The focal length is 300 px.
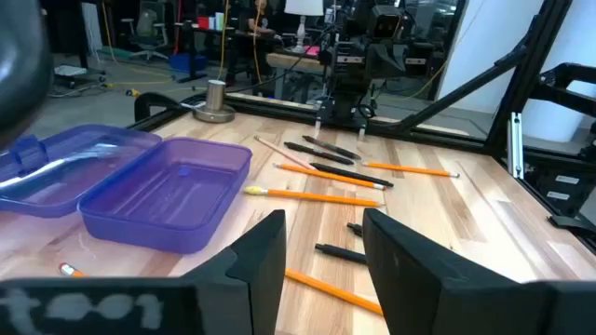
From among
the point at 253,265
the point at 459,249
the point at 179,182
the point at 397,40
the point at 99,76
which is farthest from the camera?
the point at 99,76

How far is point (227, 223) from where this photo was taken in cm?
36.0

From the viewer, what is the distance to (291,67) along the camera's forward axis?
1.89m

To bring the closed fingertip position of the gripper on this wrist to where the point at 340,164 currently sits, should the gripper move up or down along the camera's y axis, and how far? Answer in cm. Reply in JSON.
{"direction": "up", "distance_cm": 3.1}

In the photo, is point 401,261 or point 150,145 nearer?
point 401,261

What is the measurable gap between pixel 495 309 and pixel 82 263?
0.34 metres

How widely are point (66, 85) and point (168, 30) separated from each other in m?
1.74

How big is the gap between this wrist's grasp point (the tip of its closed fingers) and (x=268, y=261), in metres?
0.04

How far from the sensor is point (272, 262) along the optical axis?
0.252 ft

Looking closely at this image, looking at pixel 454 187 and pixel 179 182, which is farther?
pixel 454 187

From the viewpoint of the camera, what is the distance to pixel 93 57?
4.10 m

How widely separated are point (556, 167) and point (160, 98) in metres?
0.91

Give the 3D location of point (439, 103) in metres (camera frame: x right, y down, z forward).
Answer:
(0.315, -0.152, 0.682)

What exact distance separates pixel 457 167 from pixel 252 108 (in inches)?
19.22

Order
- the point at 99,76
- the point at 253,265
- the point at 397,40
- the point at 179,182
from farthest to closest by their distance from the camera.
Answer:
the point at 99,76
the point at 397,40
the point at 179,182
the point at 253,265

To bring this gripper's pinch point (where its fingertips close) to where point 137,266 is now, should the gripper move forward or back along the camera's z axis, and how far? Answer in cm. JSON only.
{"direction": "forward", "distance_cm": 17.4}

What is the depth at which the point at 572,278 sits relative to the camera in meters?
0.35

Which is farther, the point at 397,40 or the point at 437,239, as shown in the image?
the point at 397,40

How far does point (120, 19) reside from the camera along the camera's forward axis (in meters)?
4.14

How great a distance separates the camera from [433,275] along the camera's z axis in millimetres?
62

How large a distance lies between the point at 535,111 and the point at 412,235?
4954 millimetres

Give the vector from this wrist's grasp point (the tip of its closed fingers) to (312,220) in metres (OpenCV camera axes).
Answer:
(0.006, 0.045, 0.281)

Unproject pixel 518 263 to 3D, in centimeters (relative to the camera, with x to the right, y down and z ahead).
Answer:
(26.5, 11.3, 36.2)

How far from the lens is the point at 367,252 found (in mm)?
100

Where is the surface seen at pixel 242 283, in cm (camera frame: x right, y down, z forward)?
(-1.1, 2.2, 5.8)

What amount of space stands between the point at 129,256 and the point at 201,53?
451.4cm

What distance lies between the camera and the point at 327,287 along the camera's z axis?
28.9 cm
